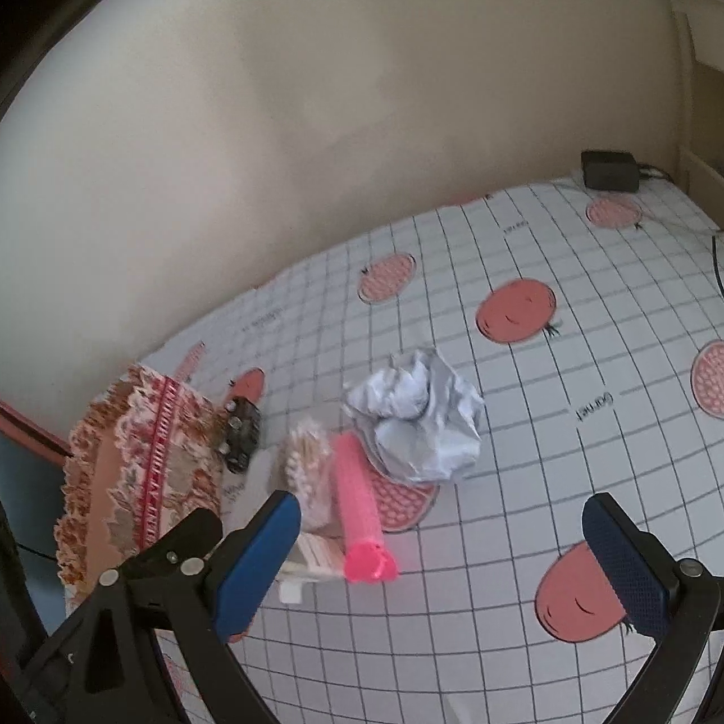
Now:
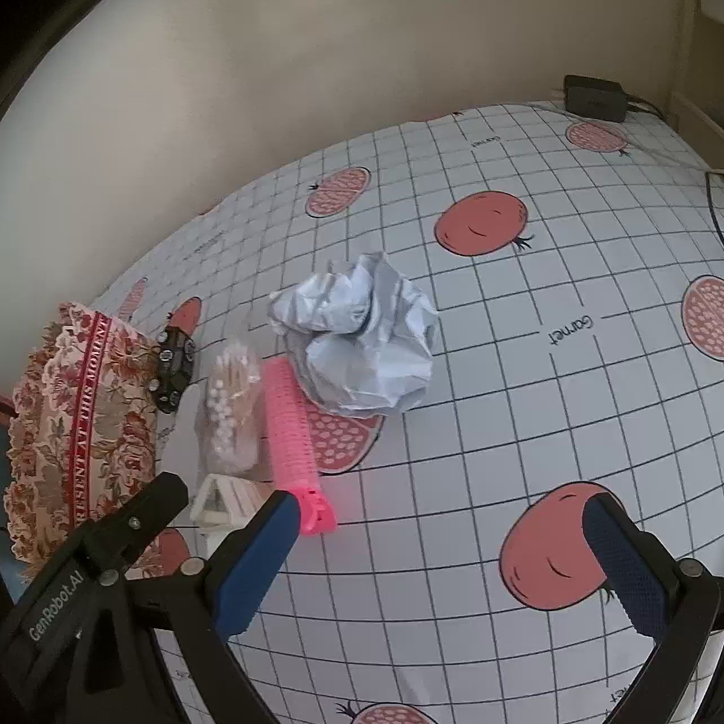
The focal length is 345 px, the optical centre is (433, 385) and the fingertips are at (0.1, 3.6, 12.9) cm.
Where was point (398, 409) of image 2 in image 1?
[451, 480]
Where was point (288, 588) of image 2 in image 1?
[349, 627]
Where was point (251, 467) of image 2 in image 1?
[323, 525]
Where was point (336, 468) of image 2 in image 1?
[397, 527]
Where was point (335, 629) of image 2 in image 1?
[390, 662]
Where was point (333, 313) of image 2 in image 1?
[399, 403]
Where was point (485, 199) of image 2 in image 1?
[518, 288]
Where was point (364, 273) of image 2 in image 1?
[423, 368]
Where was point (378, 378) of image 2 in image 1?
[437, 456]
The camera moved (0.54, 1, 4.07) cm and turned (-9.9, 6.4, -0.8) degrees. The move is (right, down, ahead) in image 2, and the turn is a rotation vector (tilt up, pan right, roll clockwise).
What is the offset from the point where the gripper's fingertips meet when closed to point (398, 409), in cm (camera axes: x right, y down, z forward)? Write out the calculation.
In image 1: (451, 480)
Lens distortion: too large to triangulate
Estimated depth ≈ 17.7 cm
Right of the camera = (x − centre x) × depth ÷ focal length = (398 − 433) × 17.7 ÷ 345 = -1.8 cm
Down from the camera = (y − centre y) × depth ÷ focal length = (409 − 385) × 17.7 ÷ 345 = 1.2 cm
Offset = (right, down, depth) − fingertips = (-1.8, 1.2, 17.7) − (0.1, 3.6, 12.9) = (-1.9, -2.4, 4.8) cm
If I closed now, would that point be between the fingertips? no
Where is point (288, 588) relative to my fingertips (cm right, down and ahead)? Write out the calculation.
In image 1: (349, 627)
Lens distortion: too large to triangulate
Estimated depth ≈ 17.4 cm
Right of the camera ≈ -9.0 cm
Down from the camera ≈ 12.7 cm
Offset = (right, down, depth) − fingertips = (-9.0, 12.7, 17.4) − (0.1, 3.6, 12.9) = (-9.1, 9.1, 4.5) cm
If I closed now, would that point be between the fingertips? no
